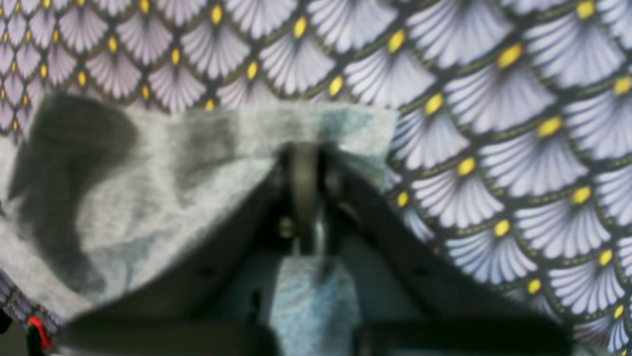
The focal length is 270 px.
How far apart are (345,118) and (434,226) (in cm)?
5.7

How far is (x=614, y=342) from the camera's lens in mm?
104

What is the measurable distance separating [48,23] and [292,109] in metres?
0.141

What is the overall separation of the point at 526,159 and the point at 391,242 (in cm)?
6.9

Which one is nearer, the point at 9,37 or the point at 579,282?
the point at 579,282

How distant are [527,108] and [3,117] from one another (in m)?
0.277

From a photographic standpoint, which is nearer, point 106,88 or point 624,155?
point 624,155

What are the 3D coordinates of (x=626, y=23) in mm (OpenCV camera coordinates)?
(96, -48, 81)

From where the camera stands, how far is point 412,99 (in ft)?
0.337

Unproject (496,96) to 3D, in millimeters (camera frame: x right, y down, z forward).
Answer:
(63, -29, 95)

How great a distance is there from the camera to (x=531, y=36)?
0.088 m

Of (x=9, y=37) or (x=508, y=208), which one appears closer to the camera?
(x=508, y=208)

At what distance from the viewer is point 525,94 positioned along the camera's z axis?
93 mm

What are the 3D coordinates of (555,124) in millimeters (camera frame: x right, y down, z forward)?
(82, -19, 92)

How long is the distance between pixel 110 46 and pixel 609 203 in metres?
0.219

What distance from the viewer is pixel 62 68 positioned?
5.58 inches

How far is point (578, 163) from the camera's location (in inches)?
3.67

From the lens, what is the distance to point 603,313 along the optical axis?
10.3 cm

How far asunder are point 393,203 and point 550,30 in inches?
3.07

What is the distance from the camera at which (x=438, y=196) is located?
10.9 cm

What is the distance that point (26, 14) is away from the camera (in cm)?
13.8
